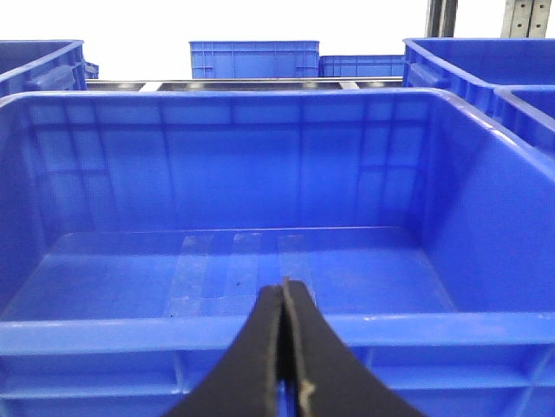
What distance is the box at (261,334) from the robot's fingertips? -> About 31mm.
